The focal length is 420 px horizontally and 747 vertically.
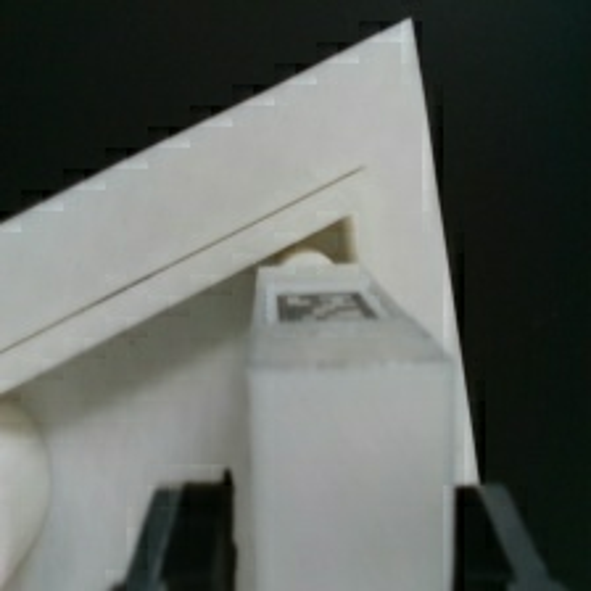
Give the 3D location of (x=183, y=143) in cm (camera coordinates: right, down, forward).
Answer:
(-3.4, -2.4, 12.3)

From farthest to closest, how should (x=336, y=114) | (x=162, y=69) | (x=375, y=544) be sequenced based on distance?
(x=162, y=69) → (x=336, y=114) → (x=375, y=544)

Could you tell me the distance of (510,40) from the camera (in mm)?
155

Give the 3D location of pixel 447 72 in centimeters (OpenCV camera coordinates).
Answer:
(5.4, -4.5, 15.4)

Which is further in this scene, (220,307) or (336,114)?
(220,307)

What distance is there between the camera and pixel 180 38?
0.488 ft

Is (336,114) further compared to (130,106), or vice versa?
(130,106)

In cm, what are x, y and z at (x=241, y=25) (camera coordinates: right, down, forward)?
(-2.1, -5.4, 15.0)

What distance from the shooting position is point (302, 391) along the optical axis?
0.06 meters

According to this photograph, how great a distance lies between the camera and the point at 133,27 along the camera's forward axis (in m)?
0.15

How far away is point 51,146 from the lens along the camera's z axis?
14.9 centimetres

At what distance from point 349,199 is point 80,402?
106 mm

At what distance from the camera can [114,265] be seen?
0.409ft

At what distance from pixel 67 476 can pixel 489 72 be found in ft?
0.58

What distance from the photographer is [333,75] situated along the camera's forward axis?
0.12m

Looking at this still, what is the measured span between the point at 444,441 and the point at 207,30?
0.396 ft

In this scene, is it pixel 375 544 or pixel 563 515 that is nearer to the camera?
pixel 375 544

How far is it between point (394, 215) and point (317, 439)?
0.244ft

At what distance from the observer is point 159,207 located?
124mm

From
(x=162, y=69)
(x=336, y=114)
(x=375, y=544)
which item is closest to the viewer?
(x=375, y=544)

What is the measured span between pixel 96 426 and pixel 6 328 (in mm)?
38

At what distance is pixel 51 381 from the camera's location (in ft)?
0.50

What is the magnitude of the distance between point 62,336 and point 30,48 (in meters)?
0.06
